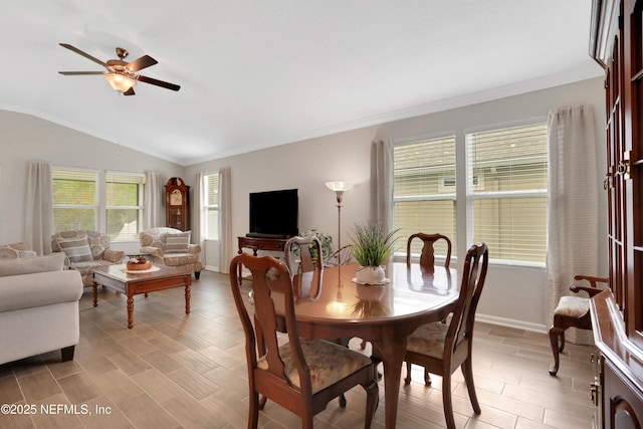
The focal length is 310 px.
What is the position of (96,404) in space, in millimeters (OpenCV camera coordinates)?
(-1438, 1216, 2012)

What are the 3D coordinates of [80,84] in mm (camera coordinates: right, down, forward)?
(-3288, -1771, 4293)

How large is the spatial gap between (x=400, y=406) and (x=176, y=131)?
553 cm

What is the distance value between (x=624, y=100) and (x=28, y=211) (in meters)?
7.38

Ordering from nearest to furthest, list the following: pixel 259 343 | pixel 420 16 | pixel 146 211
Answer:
1. pixel 259 343
2. pixel 420 16
3. pixel 146 211

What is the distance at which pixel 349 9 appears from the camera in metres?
2.40

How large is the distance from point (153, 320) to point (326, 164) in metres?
3.07

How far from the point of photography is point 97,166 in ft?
20.4

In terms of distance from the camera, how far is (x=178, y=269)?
393cm

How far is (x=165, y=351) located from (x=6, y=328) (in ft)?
3.62

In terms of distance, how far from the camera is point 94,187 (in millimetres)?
6230

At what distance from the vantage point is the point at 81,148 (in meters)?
6.00

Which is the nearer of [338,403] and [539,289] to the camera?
[338,403]

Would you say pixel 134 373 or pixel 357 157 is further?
pixel 357 157

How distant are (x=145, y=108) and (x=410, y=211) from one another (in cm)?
426

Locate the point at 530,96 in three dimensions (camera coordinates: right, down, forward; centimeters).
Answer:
(213, -120, 320)

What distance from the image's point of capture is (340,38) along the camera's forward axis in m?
2.75

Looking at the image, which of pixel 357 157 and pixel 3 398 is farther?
pixel 357 157

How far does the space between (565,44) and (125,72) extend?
157 inches

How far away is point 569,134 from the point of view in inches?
115

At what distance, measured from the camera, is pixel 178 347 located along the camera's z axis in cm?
289

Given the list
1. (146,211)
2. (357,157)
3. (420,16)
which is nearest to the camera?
(420,16)

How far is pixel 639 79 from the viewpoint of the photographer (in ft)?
3.26
